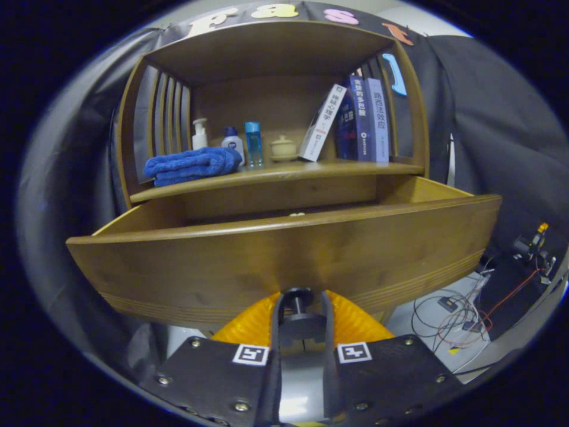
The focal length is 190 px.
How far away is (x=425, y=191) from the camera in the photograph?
0.27 m

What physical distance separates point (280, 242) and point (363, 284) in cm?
8.6

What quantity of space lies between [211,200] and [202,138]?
9.28 inches

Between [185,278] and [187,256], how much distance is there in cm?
2.5

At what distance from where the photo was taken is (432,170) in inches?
29.11

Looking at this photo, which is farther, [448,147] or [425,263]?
[448,147]

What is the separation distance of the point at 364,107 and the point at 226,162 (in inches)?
13.51

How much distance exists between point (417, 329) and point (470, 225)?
731 millimetres

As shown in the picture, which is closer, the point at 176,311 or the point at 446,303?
the point at 176,311

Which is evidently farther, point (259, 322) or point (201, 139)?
point (201, 139)

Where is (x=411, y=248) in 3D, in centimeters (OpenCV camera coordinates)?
(10.6, 3.3, 13.6)

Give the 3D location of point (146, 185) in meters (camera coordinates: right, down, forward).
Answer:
(-0.284, -0.067, 0.321)

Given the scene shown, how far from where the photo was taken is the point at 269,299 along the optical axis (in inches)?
5.07

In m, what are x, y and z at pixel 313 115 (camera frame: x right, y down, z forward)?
(0.087, -0.372, 0.563)

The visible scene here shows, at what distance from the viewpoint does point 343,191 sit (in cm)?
43.2

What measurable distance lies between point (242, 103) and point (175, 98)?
23.0 centimetres

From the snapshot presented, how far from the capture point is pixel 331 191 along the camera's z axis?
43.1 centimetres

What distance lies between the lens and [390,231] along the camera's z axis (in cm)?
12.8

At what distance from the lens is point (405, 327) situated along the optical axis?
0.55 meters

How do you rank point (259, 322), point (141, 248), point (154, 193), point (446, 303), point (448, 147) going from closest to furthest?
1. point (259, 322)
2. point (141, 248)
3. point (154, 193)
4. point (446, 303)
5. point (448, 147)

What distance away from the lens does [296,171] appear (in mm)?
277

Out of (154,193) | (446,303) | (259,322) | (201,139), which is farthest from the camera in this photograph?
(446,303)

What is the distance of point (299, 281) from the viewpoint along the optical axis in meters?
0.14
